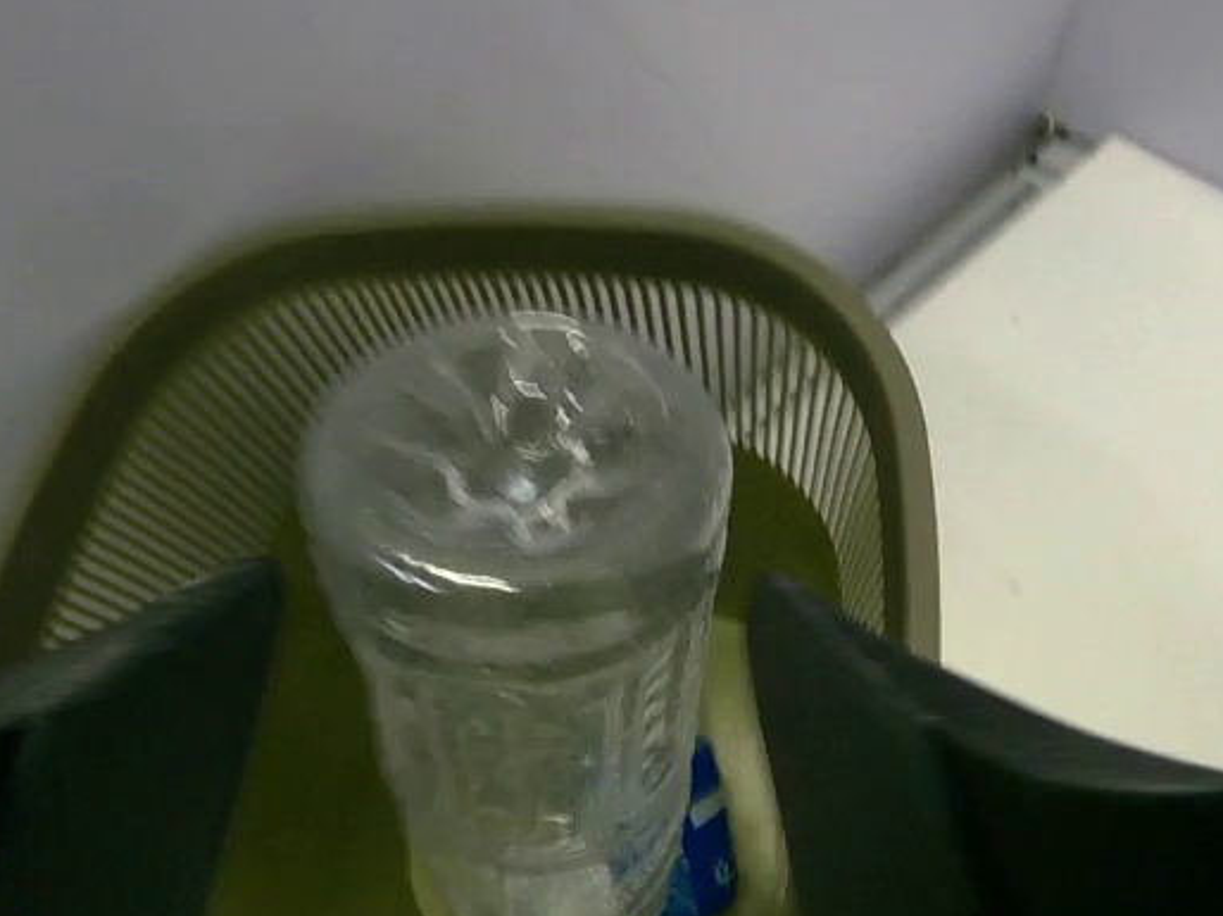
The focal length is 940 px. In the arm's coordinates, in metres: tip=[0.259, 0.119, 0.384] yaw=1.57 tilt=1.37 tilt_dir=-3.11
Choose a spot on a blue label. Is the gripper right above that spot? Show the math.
Blue label: at (703, 838)
Spot straight below the gripper: (670, 848)
Offset right in the picture ~ 0.018 m
Offset up in the picture ~ -0.002 m
Picture right, in the arm's axes = (cos(yaw), sin(yaw)) = (cos(1.57), sin(1.57)) = (0.001, 1.000)
Picture up, in the arm's axes = (-sin(yaw), cos(yaw)) = (-1.000, 0.001)
Move = offset right * picture right + offset up * picture up = 0.018 * (0.001, 1.000) + (-0.002) * (-1.000, 0.001) = (0.002, 0.018) m
New position = tip + move = (0.259, 0.119) + (0.002, 0.018) = (0.261, 0.137) m
Distance to move = sqrt(0.002**2 + 0.018**2) = 0.018 m
Lined up (within 0.02 m)? 0.018 < 0.02, so yes
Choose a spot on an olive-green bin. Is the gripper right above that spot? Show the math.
Olive-green bin: at (498, 243)
Spot straight below the gripper: (670, 848)
Offset right in the picture ~ -0.024 m
Offset up in the picture ~ 0.143 m
Picture right, in the arm's axes = (cos(yaw), sin(yaw)) = (cos(1.57), sin(1.57)) = (0.001, 1.000)
Picture up, in the arm's axes = (-sin(yaw), cos(yaw)) = (-1.000, 0.001)
Move = offset right * picture right + offset up * picture up = -0.024 * (0.001, 1.000) + 0.143 * (-1.000, 0.001) = (-0.143, -0.024) m
New position = tip + move = (0.259, 0.119) + (-0.143, -0.024) = (0.116, 0.095) m
Distance to move = sqrt((-0.143)**2 + (-0.024)**2) = 0.145 m
Lined up (within 0.02 m)? 0.145 >= 0.02, so no
